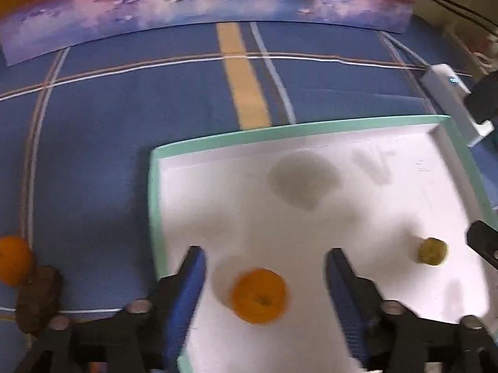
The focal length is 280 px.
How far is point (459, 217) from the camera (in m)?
0.23
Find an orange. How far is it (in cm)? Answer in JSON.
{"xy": [259, 295], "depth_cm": 15.5}
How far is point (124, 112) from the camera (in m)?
0.23
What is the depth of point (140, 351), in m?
0.06
